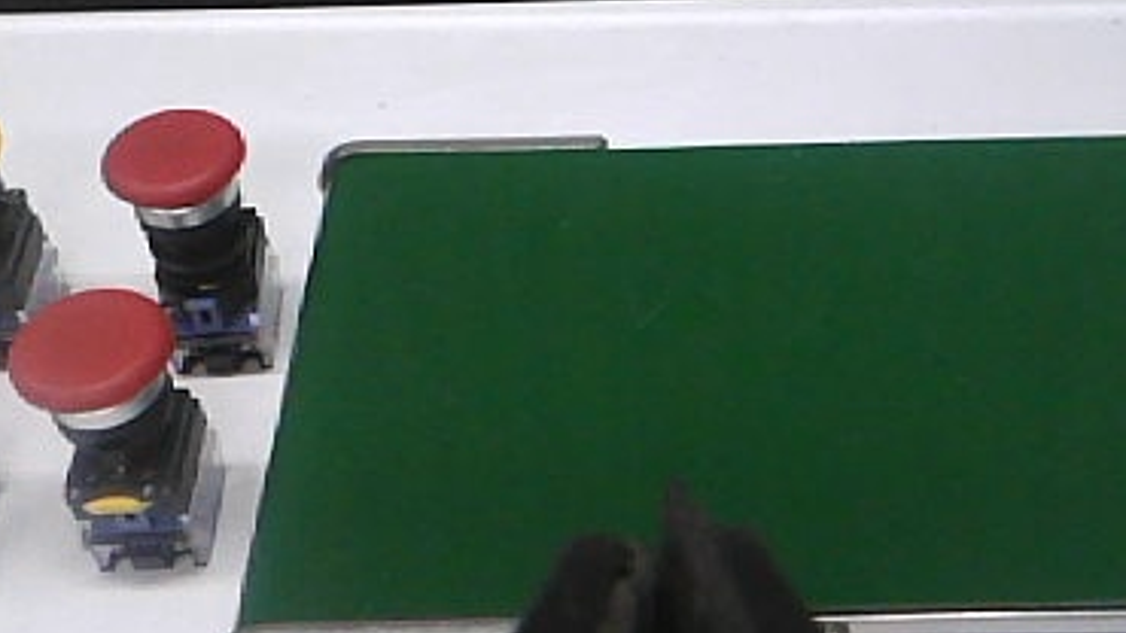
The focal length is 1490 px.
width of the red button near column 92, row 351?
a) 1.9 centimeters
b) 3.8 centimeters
b
